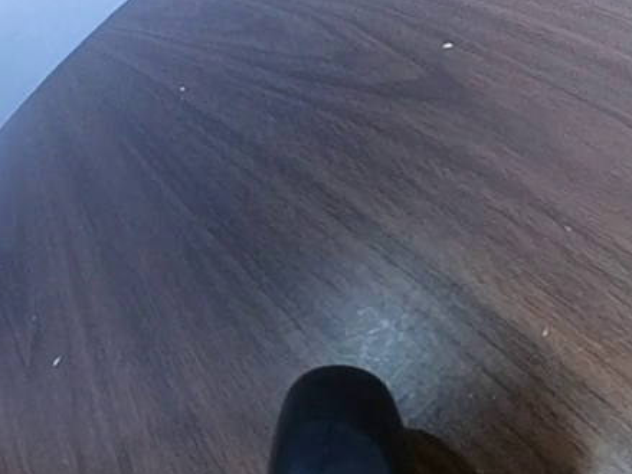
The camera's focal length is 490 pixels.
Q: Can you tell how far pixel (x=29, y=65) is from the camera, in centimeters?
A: About 44.4 cm
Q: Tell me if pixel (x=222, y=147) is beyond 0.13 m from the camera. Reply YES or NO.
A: YES
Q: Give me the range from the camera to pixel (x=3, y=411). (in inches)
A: About 7.1 in
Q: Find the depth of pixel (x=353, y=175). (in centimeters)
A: About 15.8 cm
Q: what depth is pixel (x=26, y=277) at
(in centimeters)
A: About 22.7 cm
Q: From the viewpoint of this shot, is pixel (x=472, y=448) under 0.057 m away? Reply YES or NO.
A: NO
